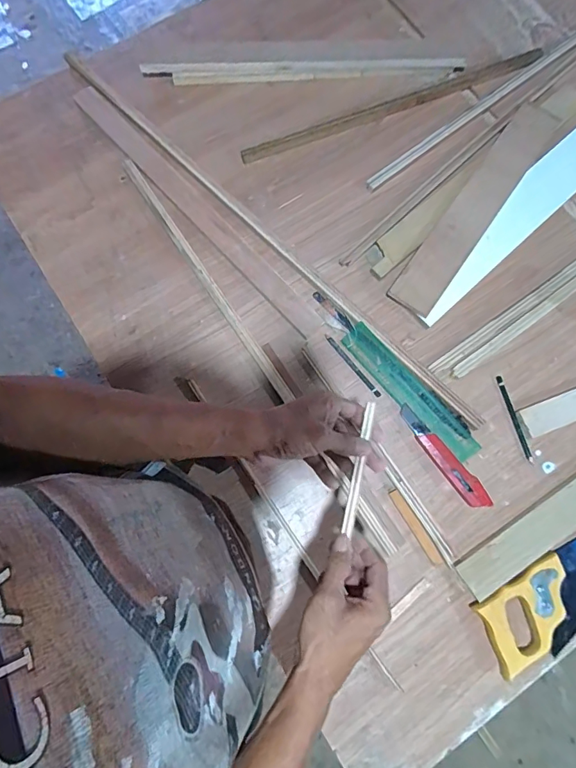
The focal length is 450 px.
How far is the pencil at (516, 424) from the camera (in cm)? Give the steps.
Edge pixels: (498, 375), (532, 463)
Physical span across the view ≈ 14.1 cm
Apparent span = √((532 - 498)² + (463 - 375)²) = 94 px
Distance = focal length · physical span / apparent span = 450 · 14.1 / 94 = 67.5 cm
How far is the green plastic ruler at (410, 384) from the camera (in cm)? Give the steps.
Edge pixels: (349, 334), (474, 455)
Physical span across the view ≈ 26.0 cm
Apparent span = √((474 - 349)² + (455 - 334)²) = 174 px
Distance = focal length · physical span / apparent span = 450 · 26.0 / 174 = 67.2 cm
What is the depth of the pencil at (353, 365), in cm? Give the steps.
Edge pixels: (327, 336), (379, 397)
Physical span across the view ≈ 12.1 cm
Apparent span = √((379 - 327)² + (397 - 336)²) = 80 px
Distance = focal length · physical span / apparent span = 450 · 12.1 / 80 = 68.1 cm
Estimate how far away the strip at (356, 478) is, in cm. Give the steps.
Edge pixels: (370, 402), (346, 537)
Physical span across the view ≈ 14.2 cm
Apparent span = √((370 - 346)² + (537 - 402)²) = 137 px
Distance = focal length · physical span / apparent span = 450 · 14.2 / 137 = 46.6 cm
